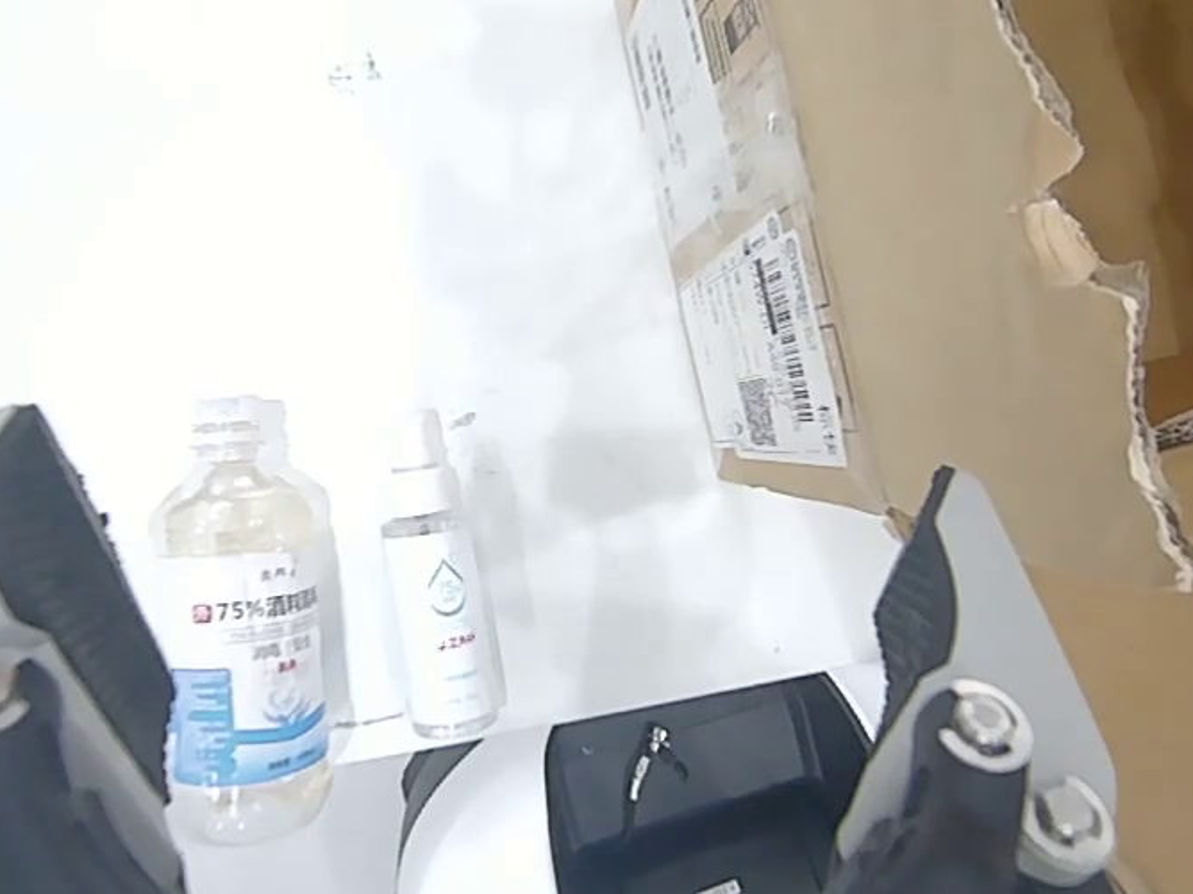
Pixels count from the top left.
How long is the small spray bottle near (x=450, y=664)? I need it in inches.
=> The span of the small spray bottle near (x=450, y=664) along its longest direction is 5.7 inches.
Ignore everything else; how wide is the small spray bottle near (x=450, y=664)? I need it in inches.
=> The true width of the small spray bottle near (x=450, y=664) is 1.5 inches.
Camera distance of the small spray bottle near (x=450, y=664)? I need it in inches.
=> In this image, the depth of the small spray bottle near (x=450, y=664) is roughly 14.2 inches.
